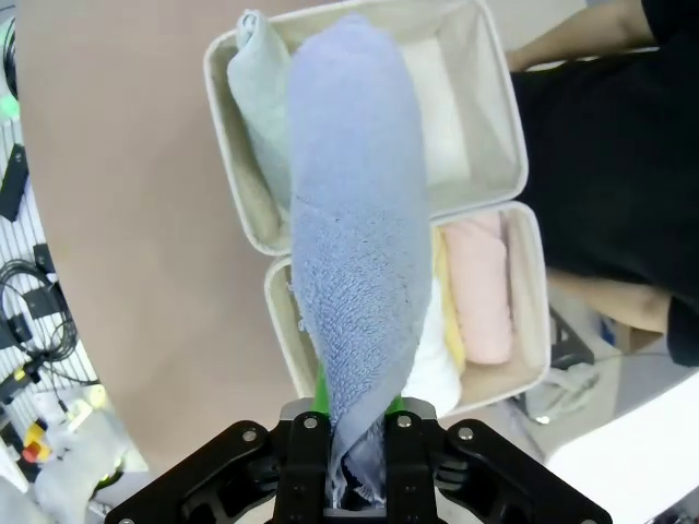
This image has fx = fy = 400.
The depth of the surface at (x=354, y=63) is 14 cm.
Between the surface at (x=474, y=329) and the surface at (x=98, y=426), the nearer to the camera turns out to be the surface at (x=474, y=329).
From where the picture was taken, the surface at (x=454, y=477) is about 10 cm away.
The surface at (x=558, y=323) and the surface at (x=429, y=176) differ in depth, and the closer of them is the surface at (x=429, y=176).
Relative to the camera, the surface at (x=251, y=335) sits at a depth of 53 cm.
The surface at (x=454, y=477) and the surface at (x=558, y=323) sit about 151 cm from each other.
